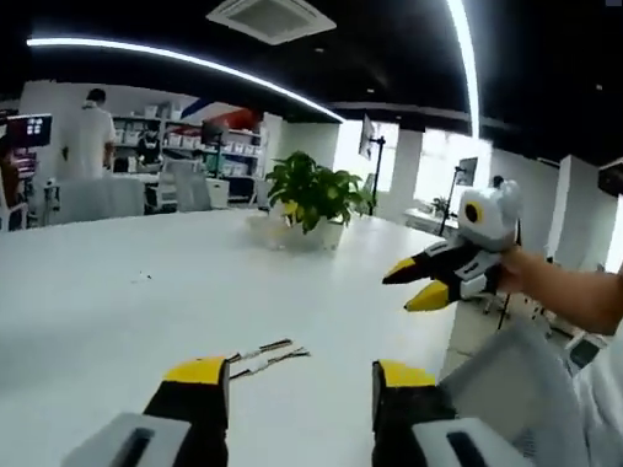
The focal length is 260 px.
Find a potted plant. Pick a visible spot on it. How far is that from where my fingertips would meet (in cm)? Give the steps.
Where the fingertips would meet: pixel (298, 341), depth: about 12.4 cm
Potted plant: pixel (316, 197), depth: about 86.4 cm
Ahead = object depth - fingertip depth = 86.4 - 12.4 = 74.0 cm
Right of the fingertips: about 4.6 cm
Down from the fingertips: about -19.9 cm
Total distance = sqrt(ahead^2 + right^2 + down^2) = sqrt(74.0^2 + 4.6^2 + (-19.9)^2) = 76.8 cm
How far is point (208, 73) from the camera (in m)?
4.28
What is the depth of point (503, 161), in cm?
408.1
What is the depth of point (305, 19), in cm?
187.5
